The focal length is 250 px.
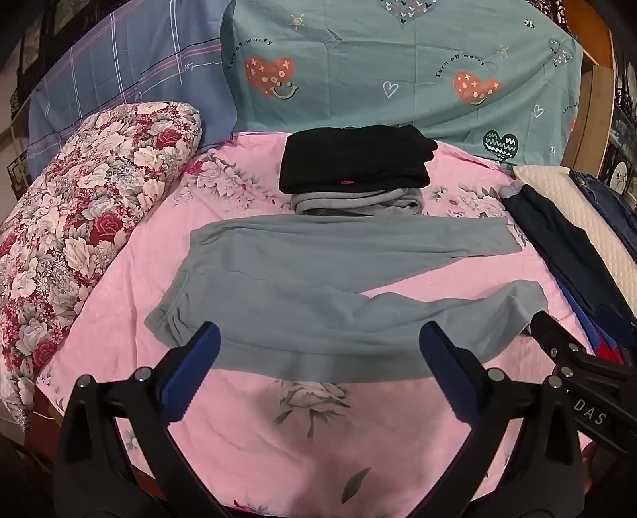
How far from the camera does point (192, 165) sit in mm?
581

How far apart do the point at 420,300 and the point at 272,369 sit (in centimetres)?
21.2

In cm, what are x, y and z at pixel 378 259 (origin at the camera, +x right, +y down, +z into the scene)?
(9.0, 0.9, 36.3)

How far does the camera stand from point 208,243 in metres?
0.373

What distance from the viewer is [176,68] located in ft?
1.621

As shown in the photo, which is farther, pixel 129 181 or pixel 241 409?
pixel 129 181

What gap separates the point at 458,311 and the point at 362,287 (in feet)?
0.447

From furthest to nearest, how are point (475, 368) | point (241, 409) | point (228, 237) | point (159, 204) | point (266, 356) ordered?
point (159, 204)
point (228, 237)
point (266, 356)
point (241, 409)
point (475, 368)

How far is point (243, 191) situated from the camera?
0.493m

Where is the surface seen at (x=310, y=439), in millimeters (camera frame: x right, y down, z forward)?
(-8, 171, 178)

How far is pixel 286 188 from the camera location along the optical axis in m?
0.383

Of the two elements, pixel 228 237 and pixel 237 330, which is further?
pixel 228 237

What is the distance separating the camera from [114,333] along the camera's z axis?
25.0 cm

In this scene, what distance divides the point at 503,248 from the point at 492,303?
174mm

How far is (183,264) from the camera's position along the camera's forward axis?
337mm

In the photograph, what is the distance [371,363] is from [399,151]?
33.7 cm

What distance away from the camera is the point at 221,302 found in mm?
300

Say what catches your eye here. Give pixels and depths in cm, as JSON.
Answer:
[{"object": "pink bedsheet", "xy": [278, 438], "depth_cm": 17.7}]
